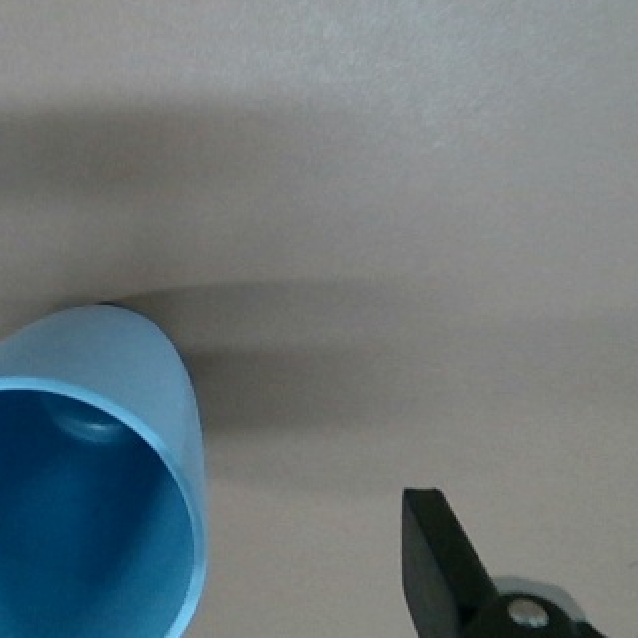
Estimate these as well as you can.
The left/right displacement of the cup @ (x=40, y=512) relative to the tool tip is 47 millimetres to the left.
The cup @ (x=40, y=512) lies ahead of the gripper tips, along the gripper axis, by 66 millimetres.
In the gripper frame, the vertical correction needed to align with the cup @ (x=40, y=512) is 34 millimetres down.
